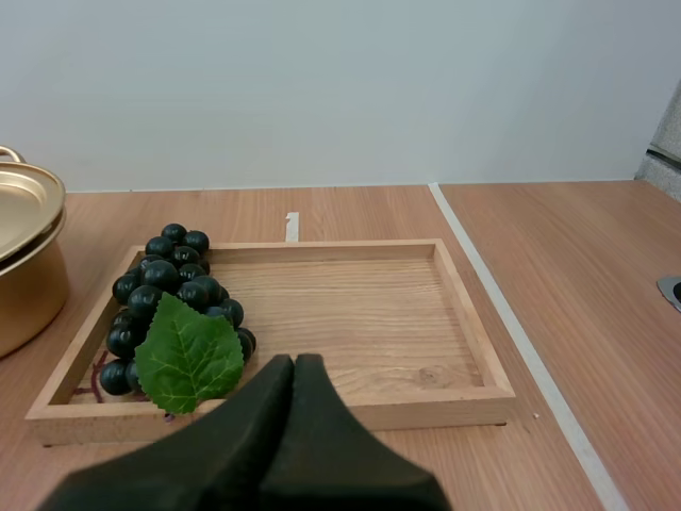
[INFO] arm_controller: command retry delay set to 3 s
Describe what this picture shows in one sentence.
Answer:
A bunch of dark grapes with a green leaf lies on the left side of a shallow wooden tray on a wood-grain table, with a gold-colored pot at the left edge and a dark gripper in the foreground.
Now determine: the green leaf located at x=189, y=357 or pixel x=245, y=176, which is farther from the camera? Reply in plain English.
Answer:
I think pixel x=245, y=176.
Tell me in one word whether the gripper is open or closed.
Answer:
Closed
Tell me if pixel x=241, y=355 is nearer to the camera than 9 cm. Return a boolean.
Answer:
False
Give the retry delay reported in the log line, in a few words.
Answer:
3 s
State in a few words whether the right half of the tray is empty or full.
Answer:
It is empty.
